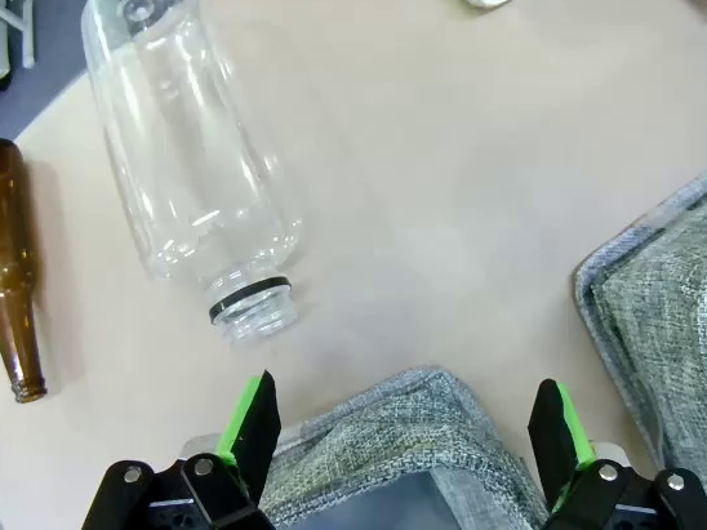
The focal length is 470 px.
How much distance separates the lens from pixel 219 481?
0.304 feet

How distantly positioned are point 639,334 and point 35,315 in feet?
1.230

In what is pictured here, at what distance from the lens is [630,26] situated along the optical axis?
23.2 centimetres

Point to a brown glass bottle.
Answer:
(0, 262)

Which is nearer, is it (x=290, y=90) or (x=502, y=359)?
(x=502, y=359)

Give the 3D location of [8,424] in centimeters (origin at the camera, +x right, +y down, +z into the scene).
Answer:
(-28.2, 12.7, 29.0)

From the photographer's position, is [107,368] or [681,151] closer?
[681,151]

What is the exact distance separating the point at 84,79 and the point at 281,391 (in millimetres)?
284

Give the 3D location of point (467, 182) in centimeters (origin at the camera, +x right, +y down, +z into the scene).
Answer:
(6.1, -4.4, 24.2)

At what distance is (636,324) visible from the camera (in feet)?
0.525

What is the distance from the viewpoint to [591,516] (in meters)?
0.075

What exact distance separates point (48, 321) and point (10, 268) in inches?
1.90

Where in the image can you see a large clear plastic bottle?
(192, 155)

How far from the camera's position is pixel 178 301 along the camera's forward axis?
0.878ft

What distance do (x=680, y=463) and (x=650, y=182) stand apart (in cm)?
15.1

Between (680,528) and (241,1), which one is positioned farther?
(241,1)

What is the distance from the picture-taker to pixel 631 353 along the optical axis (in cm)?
17.3

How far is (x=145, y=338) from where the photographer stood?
0.885ft

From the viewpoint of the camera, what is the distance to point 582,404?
0.713 ft
